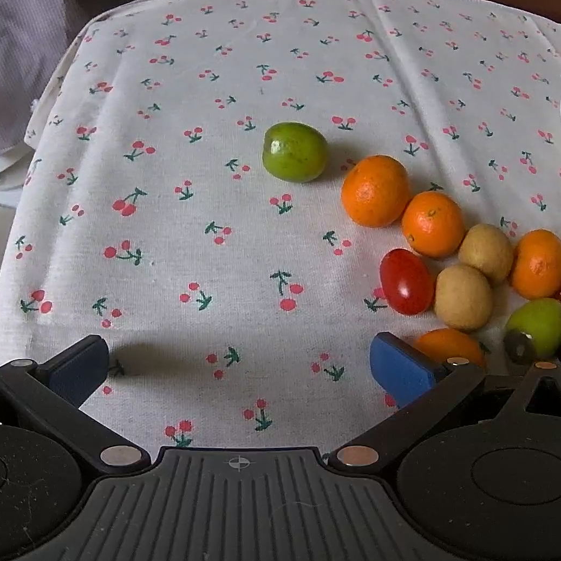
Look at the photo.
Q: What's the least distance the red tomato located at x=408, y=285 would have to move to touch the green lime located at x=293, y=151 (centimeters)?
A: 5.0 cm.
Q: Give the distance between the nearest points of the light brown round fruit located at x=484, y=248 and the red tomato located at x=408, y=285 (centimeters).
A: 1.8 cm.
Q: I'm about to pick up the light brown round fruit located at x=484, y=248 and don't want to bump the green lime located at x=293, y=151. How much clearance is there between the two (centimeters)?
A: 7.1 cm.
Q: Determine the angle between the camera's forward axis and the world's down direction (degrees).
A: 26°.
